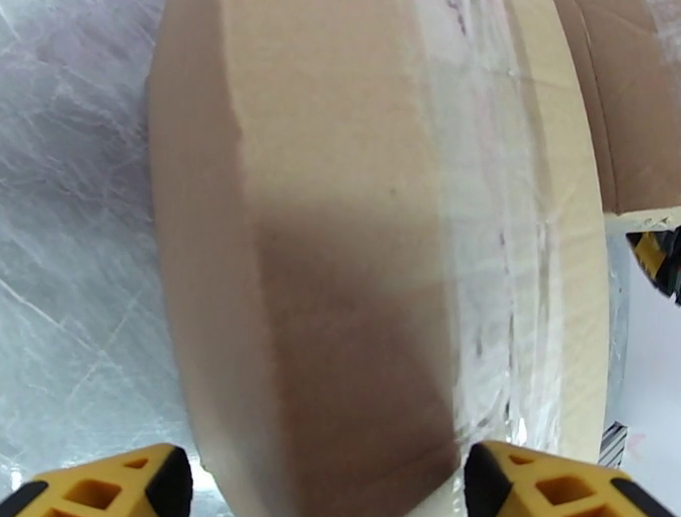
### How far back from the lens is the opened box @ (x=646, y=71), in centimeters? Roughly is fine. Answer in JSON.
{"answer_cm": 13}

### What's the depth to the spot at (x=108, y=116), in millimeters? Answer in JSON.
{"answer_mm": 193}

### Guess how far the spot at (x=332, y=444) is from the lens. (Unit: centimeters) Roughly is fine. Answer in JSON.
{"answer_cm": 8}

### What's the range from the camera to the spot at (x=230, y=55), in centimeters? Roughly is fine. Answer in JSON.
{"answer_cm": 7}

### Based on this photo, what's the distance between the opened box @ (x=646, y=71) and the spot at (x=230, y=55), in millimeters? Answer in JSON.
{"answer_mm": 169}

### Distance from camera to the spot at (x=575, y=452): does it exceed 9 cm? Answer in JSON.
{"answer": true}

